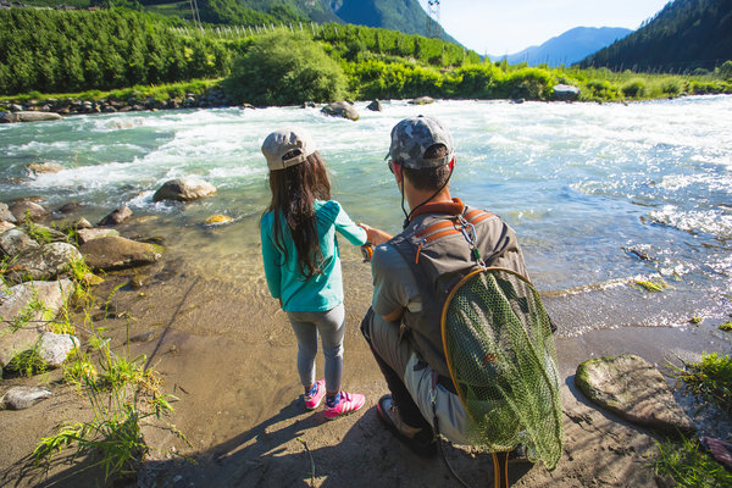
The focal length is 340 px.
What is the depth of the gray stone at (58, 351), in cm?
280.3
